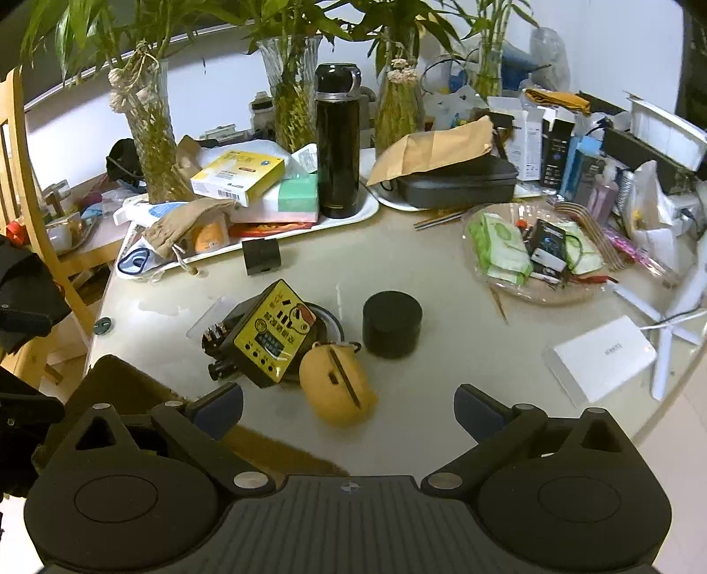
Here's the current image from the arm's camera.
Distance between the small black cube at (262,255) and the white tray at (353,215) please
Measure in inches. Around 7.1 inches
Distance between the short round black jar at (393,322) and the yellow egg-shaped case at (337,386) please
Measure in inches. Around 3.3 inches
Distance between the yellow sticker at (269,334) and the tall black flask at (337,141) please
Measure in inches. Around 12.0 inches
Distance between point (436,233) and point (338,290) please
Measure in inches. Around 7.6 inches
Distance between point (542,327) and point (563,359) please
Measure in inches. Around 2.6 inches
Distance between point (406,59) and point (223,307) please
Measure in inches. Around 17.8 inches
What is the distance between the camera and the small black cube at (262,255), in inches? Around 15.8 inches
the tall black flask at (337,141) or the short round black jar at (393,322) nearer to camera The short round black jar
